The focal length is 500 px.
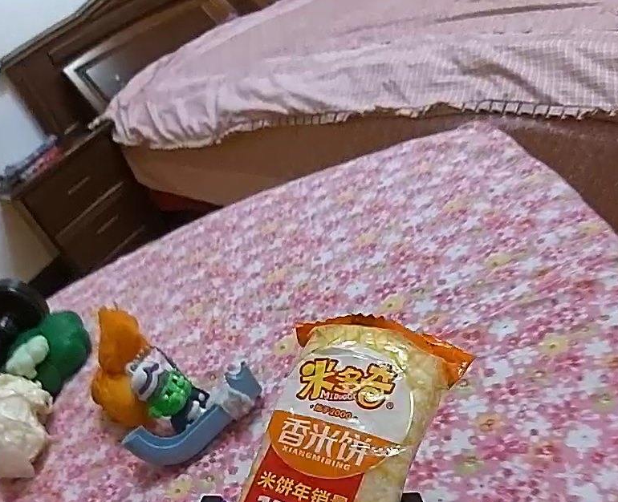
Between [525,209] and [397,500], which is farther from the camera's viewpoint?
[525,209]

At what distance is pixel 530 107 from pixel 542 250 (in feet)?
1.672

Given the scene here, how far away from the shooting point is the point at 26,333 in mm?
367

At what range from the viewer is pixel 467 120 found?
743 millimetres

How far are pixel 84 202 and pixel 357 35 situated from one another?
3.551 feet

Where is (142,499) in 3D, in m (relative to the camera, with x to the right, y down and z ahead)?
(-0.083, 0.116, 0.208)

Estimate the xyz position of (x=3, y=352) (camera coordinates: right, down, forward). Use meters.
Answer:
(-0.261, 0.071, 0.361)

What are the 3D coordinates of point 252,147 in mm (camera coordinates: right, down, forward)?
(-134, -254, 1185)

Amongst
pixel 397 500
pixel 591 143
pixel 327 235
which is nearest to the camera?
pixel 397 500

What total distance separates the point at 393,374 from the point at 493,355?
0.106 m

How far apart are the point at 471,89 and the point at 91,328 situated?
0.660m

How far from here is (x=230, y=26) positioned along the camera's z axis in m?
1.979

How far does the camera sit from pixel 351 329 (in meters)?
0.130

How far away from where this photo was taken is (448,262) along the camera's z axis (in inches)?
10.49

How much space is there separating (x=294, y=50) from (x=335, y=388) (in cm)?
147.3

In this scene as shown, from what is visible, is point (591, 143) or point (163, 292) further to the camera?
point (591, 143)

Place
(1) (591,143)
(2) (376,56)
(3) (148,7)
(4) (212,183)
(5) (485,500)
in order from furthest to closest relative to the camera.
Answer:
(3) (148,7) → (4) (212,183) → (2) (376,56) → (1) (591,143) → (5) (485,500)

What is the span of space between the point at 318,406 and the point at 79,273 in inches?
71.32

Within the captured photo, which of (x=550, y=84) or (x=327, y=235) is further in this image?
(x=550, y=84)

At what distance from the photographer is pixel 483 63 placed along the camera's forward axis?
0.755 meters

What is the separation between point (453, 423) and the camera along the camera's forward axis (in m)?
0.184

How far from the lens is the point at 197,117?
1341 millimetres

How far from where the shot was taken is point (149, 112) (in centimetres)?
155.7
